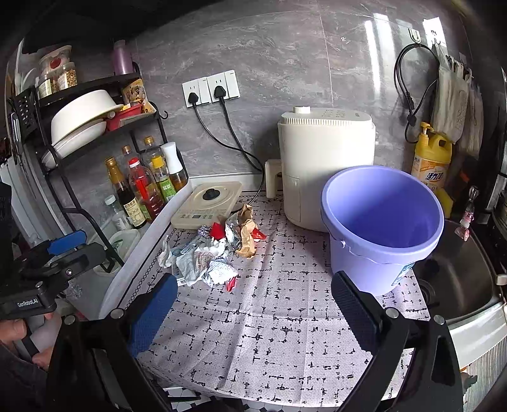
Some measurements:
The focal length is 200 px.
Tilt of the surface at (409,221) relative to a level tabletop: 86 degrees
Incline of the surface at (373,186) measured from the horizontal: 84 degrees
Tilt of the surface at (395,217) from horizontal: 84 degrees
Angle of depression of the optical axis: 33 degrees
